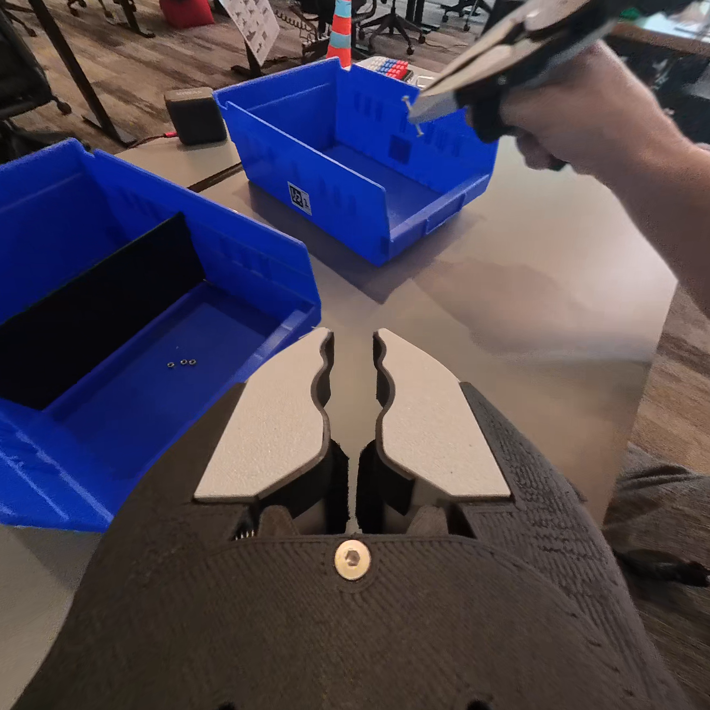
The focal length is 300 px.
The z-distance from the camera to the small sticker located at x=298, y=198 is 376 millimeters.
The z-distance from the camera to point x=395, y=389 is 91 millimeters.
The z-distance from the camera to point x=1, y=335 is 200 millimeters.
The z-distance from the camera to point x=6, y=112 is 1287 millimeters.
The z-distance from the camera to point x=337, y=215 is 340 millimeters.
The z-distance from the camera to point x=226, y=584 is 47 millimeters.
